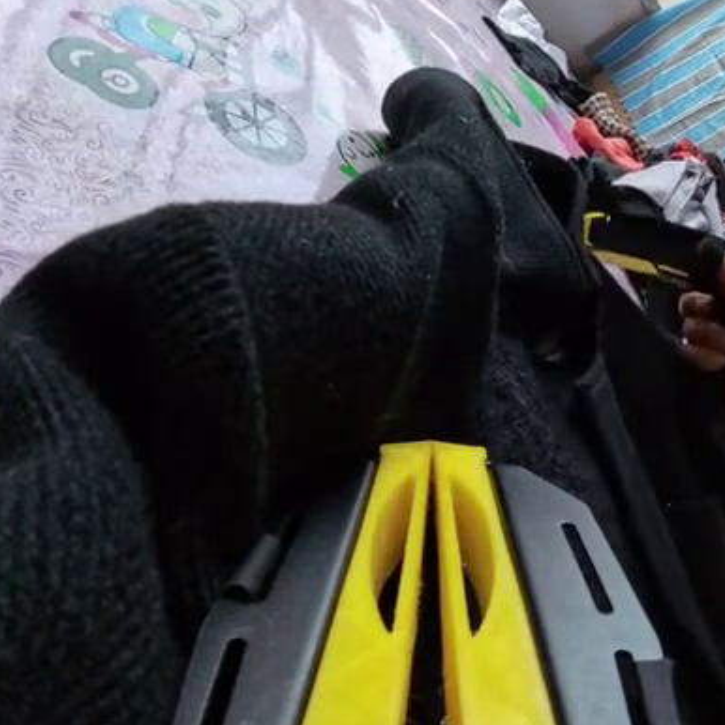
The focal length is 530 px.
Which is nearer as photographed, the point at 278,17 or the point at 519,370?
the point at 519,370

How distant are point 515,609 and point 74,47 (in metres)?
0.225

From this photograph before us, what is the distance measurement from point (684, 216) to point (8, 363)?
749mm

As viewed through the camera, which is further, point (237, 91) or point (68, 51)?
point (237, 91)

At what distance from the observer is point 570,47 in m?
1.561

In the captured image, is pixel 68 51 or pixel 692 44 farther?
pixel 692 44

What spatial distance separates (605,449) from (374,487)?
15.1 cm

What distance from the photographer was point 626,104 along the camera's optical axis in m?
1.484

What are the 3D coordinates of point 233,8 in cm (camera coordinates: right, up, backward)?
(-7.3, 19.7, -25.7)

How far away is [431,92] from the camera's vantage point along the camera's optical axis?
213 millimetres

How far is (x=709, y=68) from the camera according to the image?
1.278 meters

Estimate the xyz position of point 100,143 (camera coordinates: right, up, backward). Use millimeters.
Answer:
(-85, 73, -156)

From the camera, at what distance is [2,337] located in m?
0.081

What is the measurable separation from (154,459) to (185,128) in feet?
0.500

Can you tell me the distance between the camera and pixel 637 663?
0.062 metres

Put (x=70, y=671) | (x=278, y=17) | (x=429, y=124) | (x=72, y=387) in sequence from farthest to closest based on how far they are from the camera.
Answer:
(x=278, y=17) → (x=429, y=124) → (x=72, y=387) → (x=70, y=671)

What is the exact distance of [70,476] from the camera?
0.066 m

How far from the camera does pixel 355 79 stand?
0.313 metres

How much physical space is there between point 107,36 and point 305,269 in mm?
171

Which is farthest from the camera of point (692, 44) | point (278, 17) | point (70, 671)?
point (692, 44)

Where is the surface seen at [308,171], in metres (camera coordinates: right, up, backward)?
(-0.024, 0.084, -0.227)

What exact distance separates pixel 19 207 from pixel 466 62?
558mm

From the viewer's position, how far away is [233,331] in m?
0.081
